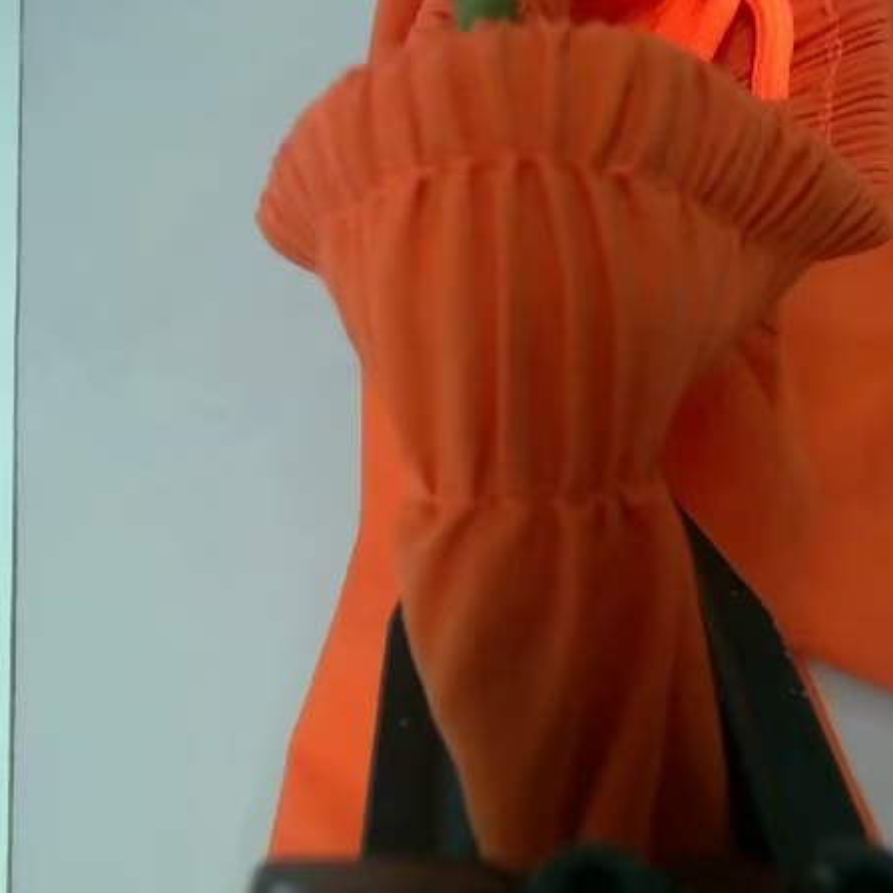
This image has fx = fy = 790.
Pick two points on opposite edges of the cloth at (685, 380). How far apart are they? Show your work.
Physical span ≈ 6.4 cm
Endpoints: (685, 56), (685, 850)
Span in the image = 850 - 56 = 794 px
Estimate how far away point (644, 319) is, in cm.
6.2
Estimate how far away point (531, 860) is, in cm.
6.1
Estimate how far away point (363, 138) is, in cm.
6.2
